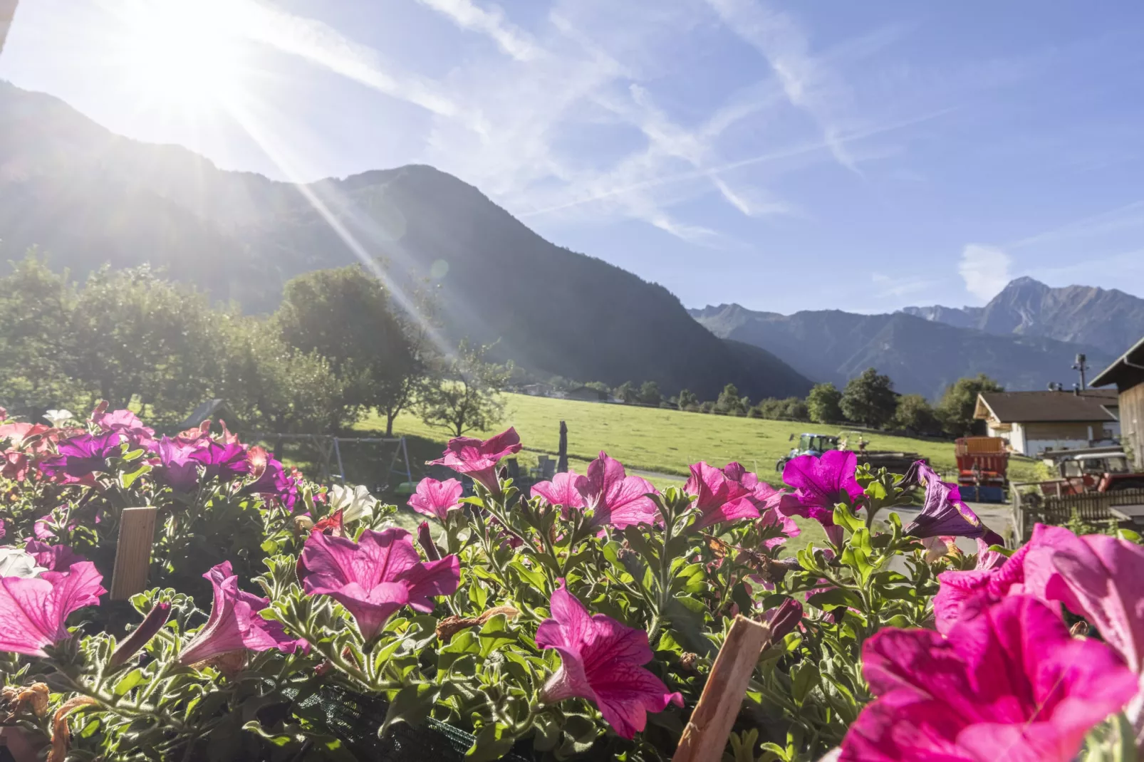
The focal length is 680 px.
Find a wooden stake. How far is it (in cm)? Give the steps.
Position in the image: (133, 552)
Endpoints: (124, 599), (142, 508)
Size in the image = sqrt((142 - 124)^2 + (599 - 508)^2) = 93 px
Real size: about 8.0 cm
Distance from the camera = focal length * real size / size in the image = 680 * 8.0 / 93 = 58.5 cm
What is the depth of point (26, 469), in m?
0.645
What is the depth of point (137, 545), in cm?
58.7
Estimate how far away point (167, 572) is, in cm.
60.4
